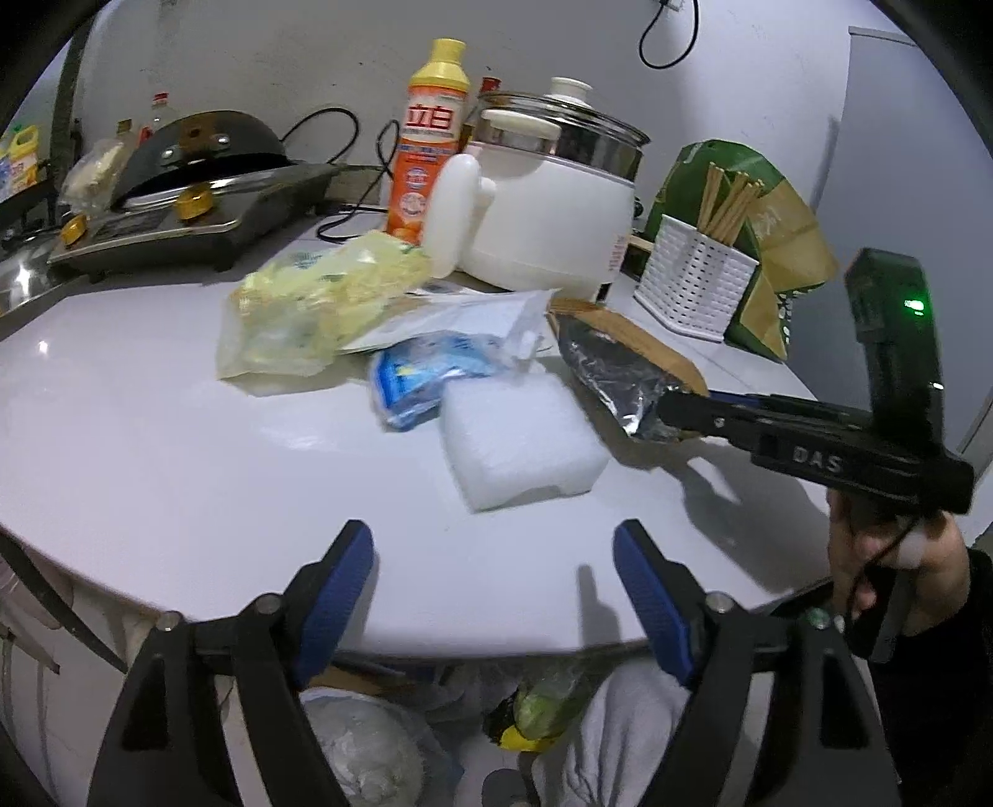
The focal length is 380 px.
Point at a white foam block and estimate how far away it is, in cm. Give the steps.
Location: (519, 435)
Endpoints: (445, 449), (589, 425)
Size in the image = sqrt((589 - 445)**2 + (449 - 425)**2) = 146 px
Real size ~ 6.7 cm
Depth = focal length * real size / size in the image = 380 * 6.7 / 146 = 17.4 cm
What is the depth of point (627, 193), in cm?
27.8
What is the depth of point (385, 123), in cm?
49.9
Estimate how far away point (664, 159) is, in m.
0.555
